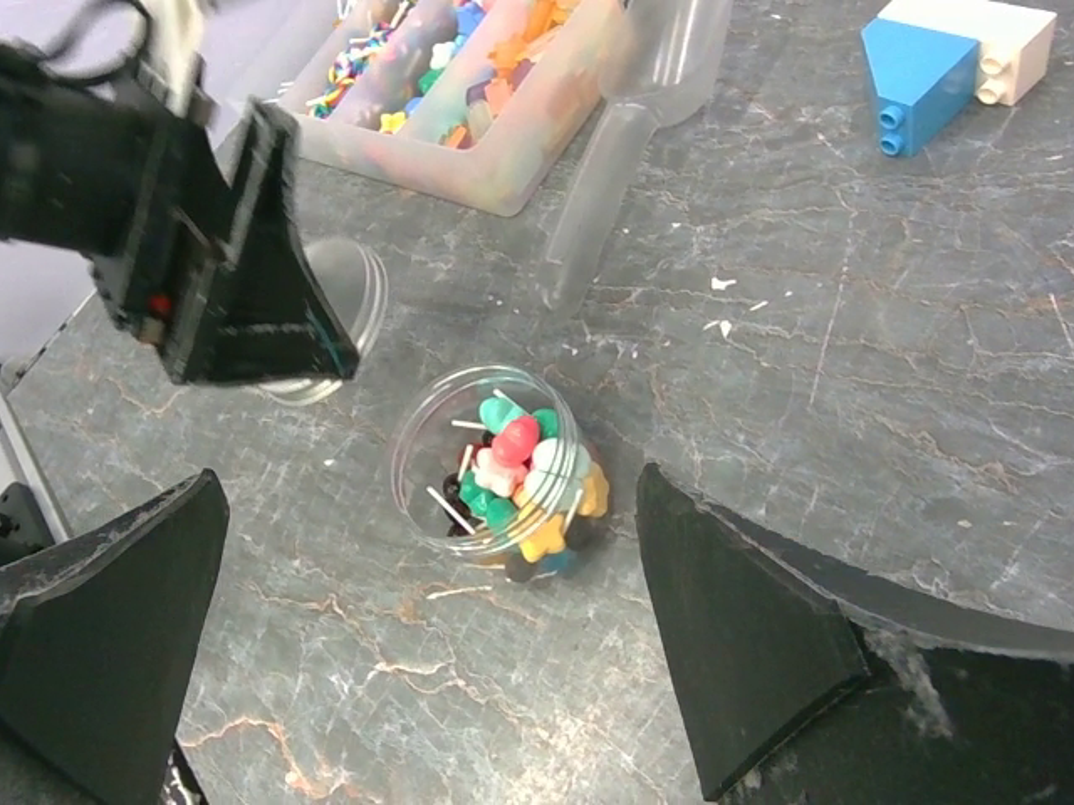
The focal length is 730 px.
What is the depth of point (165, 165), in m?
0.238
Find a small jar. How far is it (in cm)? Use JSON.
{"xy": [442, 436], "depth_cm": 35.2}
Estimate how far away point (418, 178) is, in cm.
46.3
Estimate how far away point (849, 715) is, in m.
0.073
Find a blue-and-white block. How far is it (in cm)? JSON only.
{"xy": [922, 59], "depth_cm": 30.6}
